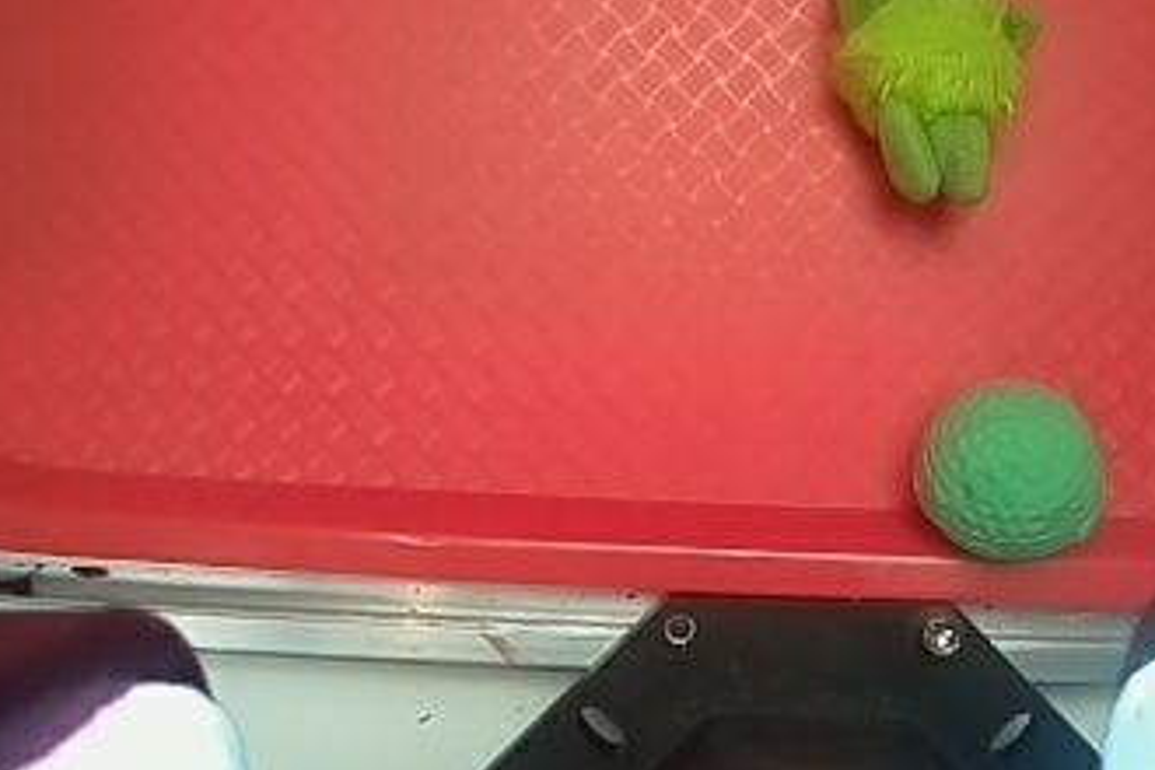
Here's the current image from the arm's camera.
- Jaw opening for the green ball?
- ~1.6 inches.
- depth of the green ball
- ~9.8 inches.
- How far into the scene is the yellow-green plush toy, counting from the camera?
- ~10.0 inches.
